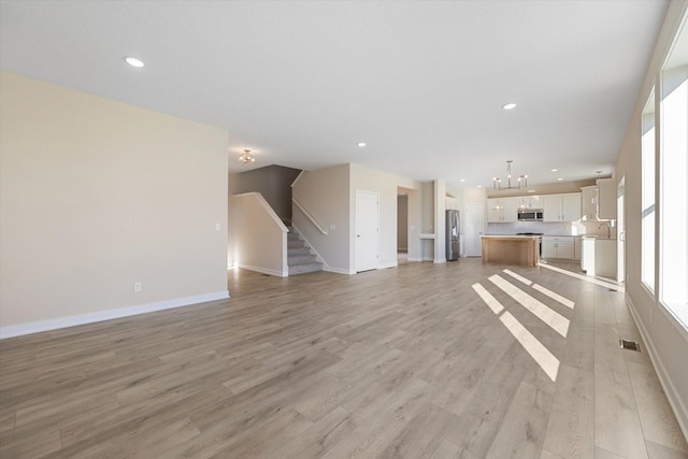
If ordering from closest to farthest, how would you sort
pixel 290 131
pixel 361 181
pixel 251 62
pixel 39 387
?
pixel 39 387, pixel 251 62, pixel 290 131, pixel 361 181

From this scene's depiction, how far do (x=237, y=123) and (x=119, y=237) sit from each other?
2207 millimetres

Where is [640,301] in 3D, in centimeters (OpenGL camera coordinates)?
(336, -82, -320)

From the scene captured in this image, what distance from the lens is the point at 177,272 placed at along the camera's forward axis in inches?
161

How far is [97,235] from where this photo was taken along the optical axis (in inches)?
135

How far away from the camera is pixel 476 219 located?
10969 millimetres

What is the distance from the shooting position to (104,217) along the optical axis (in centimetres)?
349

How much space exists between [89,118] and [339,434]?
4.30 m

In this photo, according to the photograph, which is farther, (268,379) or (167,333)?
(167,333)

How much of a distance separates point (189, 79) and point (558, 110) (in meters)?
4.51

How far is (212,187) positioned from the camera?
446 centimetres

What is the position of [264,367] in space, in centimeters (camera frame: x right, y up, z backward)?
(-65, -113, -232)

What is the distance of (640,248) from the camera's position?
3156 mm

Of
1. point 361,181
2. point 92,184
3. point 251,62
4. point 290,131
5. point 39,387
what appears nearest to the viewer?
point 39,387

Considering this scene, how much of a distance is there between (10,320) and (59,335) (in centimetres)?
50

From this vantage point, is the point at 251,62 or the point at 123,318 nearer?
the point at 251,62

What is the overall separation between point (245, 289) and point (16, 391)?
3.25 metres

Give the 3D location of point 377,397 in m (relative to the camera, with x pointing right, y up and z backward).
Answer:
(0.23, -1.13, -1.90)

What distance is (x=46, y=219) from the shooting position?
122 inches

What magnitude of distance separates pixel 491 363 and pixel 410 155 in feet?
15.2

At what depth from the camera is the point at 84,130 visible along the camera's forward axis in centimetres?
335

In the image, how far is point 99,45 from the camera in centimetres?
245

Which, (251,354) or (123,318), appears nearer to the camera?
(251,354)
